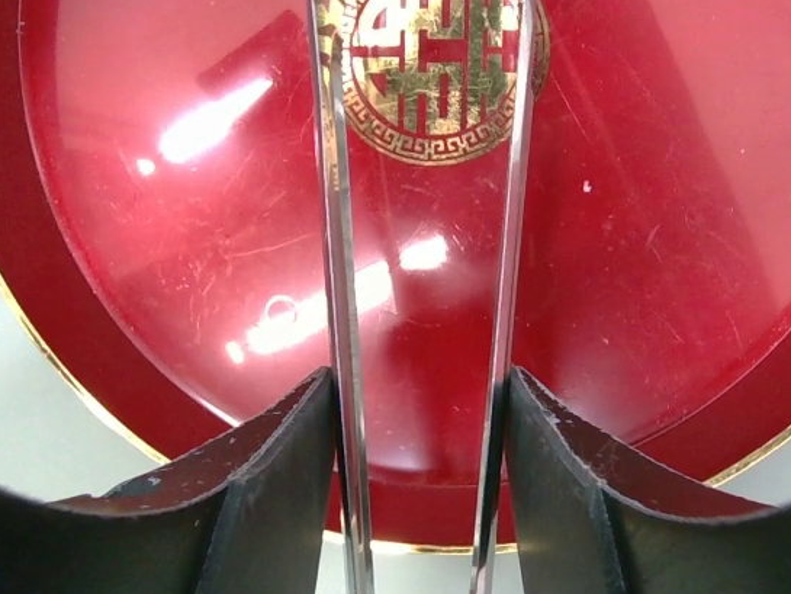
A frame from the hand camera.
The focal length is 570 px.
In this photo, the way the gold emblem must go, left or right, to reach the round red plate at (710, 266) is right.
For the gold emblem versus the round red plate at (710, 266) in the camera frame, the vertical direction is up.
